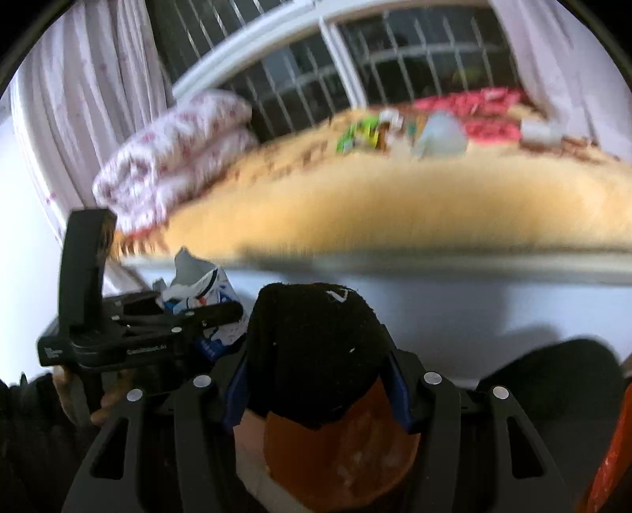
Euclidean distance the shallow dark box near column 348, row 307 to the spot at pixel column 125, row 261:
Not found
the bed near column 514, row 300 z distance from camera:
21.6 cm
folded flowered quilt position in the image:
column 174, row 158
